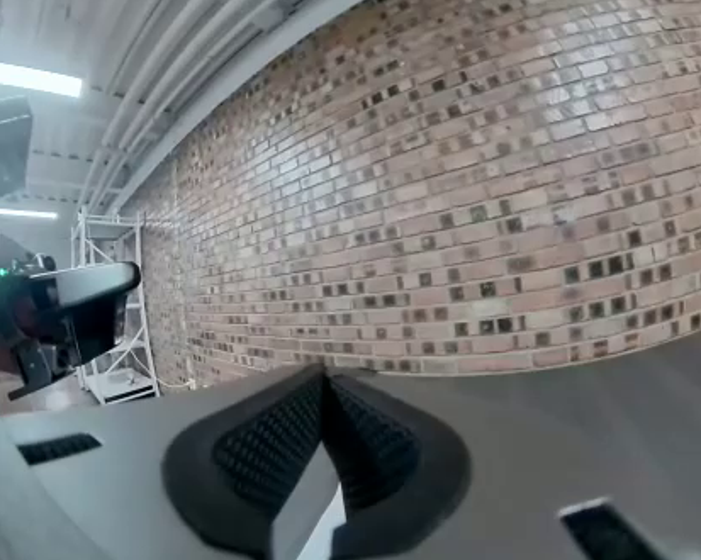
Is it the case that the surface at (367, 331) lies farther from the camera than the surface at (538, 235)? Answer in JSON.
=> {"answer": true}
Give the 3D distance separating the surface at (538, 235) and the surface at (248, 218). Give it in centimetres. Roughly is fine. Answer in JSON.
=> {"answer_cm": 130}
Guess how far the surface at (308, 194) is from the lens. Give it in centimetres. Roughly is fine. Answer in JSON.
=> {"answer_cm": 108}
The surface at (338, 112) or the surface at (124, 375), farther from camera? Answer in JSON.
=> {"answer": "surface at (124, 375)"}
